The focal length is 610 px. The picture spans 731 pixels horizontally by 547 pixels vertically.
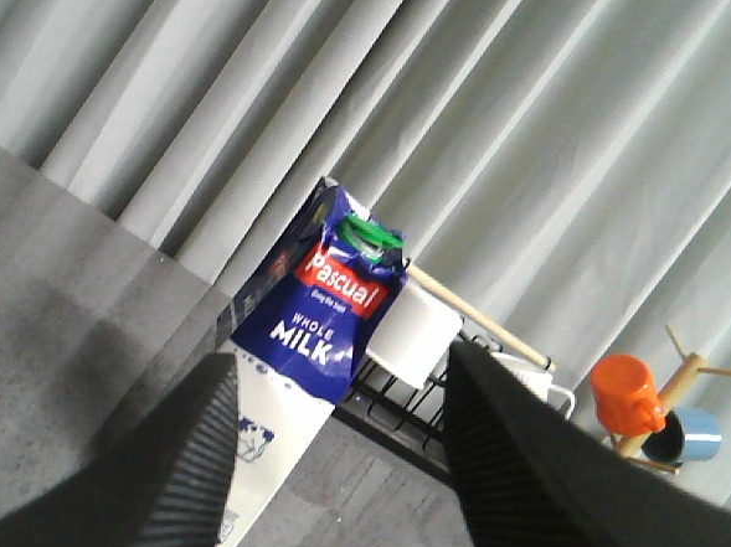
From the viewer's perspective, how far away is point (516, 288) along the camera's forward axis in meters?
0.852

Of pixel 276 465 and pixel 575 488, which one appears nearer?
pixel 575 488

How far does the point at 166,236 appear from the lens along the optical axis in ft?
2.538

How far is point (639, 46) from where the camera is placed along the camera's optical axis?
78.2 cm

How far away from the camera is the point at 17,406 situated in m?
0.334

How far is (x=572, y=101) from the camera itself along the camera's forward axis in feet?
2.616

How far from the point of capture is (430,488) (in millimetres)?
664

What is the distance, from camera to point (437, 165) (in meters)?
0.796

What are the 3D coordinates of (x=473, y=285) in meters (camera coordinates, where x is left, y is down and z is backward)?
(-0.146, 0.016, -0.829)

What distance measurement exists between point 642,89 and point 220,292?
0.601 metres

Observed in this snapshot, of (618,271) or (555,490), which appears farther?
(618,271)

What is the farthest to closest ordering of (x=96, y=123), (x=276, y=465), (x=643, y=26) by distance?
(x=643, y=26)
(x=96, y=123)
(x=276, y=465)

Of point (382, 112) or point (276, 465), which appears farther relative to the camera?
point (382, 112)

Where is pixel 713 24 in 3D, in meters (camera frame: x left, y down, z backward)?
(-0.454, -0.326, -0.792)

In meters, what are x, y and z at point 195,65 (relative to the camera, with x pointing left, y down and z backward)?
(0.213, -0.261, -0.748)

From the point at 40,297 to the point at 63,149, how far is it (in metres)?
0.325

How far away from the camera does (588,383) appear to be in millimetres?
861

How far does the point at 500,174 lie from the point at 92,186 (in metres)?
0.522

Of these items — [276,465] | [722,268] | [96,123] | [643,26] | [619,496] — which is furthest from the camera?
[722,268]

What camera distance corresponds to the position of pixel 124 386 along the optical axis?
0.427 meters

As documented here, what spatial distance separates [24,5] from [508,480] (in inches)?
31.03
